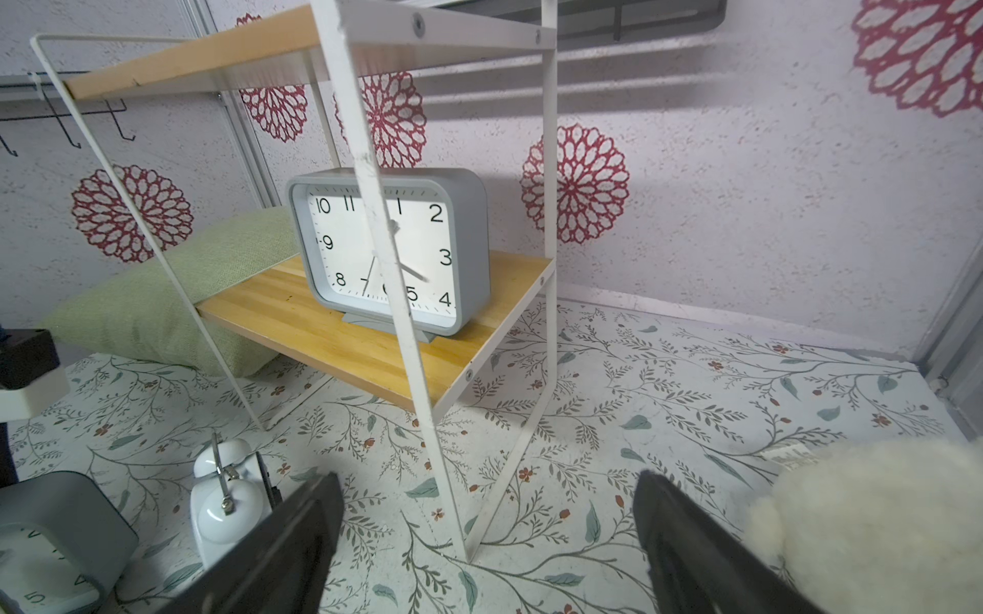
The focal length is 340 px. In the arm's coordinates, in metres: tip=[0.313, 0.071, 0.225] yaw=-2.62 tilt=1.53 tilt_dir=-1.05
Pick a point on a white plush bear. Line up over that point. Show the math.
White plush bear: pixel (872, 521)
Going straight down, the gripper lands: below the picture
Error right in the picture: about 0.206 m
Error up in the picture: about 0.056 m
Picture right, in the arm's axes = (cos(yaw), sin(yaw)) = (cos(-2.62), sin(-2.62)) = (-0.867, -0.498)
Picture up, in the arm's axes = (-sin(yaw), cos(yaw)) = (0.498, -0.867)
Move = error right * picture right + error up * picture up = 0.206 * (-0.867, -0.498) + 0.056 * (0.498, -0.867) = (-0.151, -0.151) m
Target = tip + move = (0.313, 0.071) + (-0.151, -0.151) = (0.162, -0.080) m
Distance to move = sqrt((-0.151)^2 + (-0.151)^2) = 0.214 m
Lined up before moving (within 0.02 m)? 0.214 >= 0.02, so no
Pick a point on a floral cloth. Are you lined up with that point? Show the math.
Floral cloth: pixel (677, 397)
Going straight down, the gripper lands: below the picture
Error right in the picture: about 0.195 m
Error up in the picture: about 0.234 m
Picture right, in the arm's axes = (cos(yaw), sin(yaw)) = (cos(-2.62), sin(-2.62)) = (-0.867, -0.498)
Picture up, in the arm's axes = (-sin(yaw), cos(yaw)) = (0.498, -0.867)
Move = error right * picture right + error up * picture up = 0.195 * (-0.867, -0.498) + 0.234 * (0.498, -0.867) = (-0.053, -0.300) m
Target = tip + move = (0.313, 0.071) + (-0.053, -0.300) = (0.260, -0.229) m
Distance to move = sqrt((-0.053)^2 + (-0.300)^2) = 0.305 m
Lined up (within 0.02 m)? 0.305 >= 0.02, so no
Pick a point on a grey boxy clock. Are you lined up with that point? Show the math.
Grey boxy clock: pixel (435, 199)
Going straight down, the gripper lands: below the picture
Error right in the picture: about -0.030 m
Error up in the picture: about 0.156 m
Picture right, in the arm's axes = (cos(yaw), sin(yaw)) = (cos(-2.62), sin(-2.62)) = (-0.867, -0.498)
Picture up, in the arm's axes = (-sin(yaw), cos(yaw)) = (0.498, -0.867)
Move = error right * picture right + error up * picture up = -0.030 * (-0.867, -0.498) + 0.156 * (0.498, -0.867) = (0.104, -0.120) m
Target = tip + move = (0.313, 0.071) + (0.104, -0.120) = (0.417, -0.049) m
Distance to move = sqrt(0.104^2 + (-0.120)^2) = 0.159 m
Lined up (within 0.02 m)? 0.159 >= 0.02, so no
